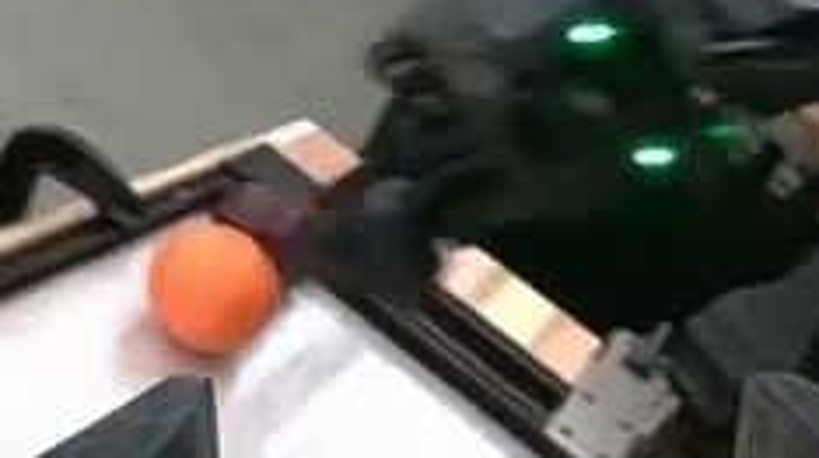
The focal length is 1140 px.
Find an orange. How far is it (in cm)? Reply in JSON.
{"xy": [211, 274], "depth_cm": 63.9}
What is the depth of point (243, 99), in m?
2.85
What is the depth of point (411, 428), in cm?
70.4
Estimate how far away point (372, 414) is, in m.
0.70
